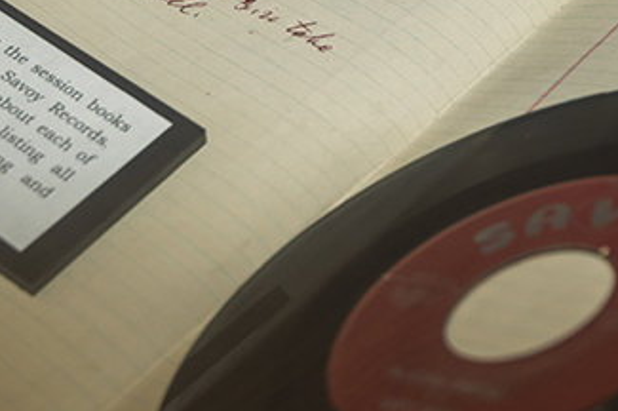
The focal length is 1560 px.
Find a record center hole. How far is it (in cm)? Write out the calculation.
Pixel: (529, 305)
Edge pixels: (445, 343), (611, 267)
Size in pixels = √((611 - 445)² + (343 - 267)²) = 183 px
Physical size ≈ 3.8 cm
Distance = focal length · physical size / size in pixels = 1560 · 3.8 / 183 = 32.4 cm
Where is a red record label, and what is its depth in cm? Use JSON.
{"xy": [563, 373], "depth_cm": 30.4}
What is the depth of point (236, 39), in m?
0.40
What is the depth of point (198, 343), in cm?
34.1
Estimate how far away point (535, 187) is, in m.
0.35
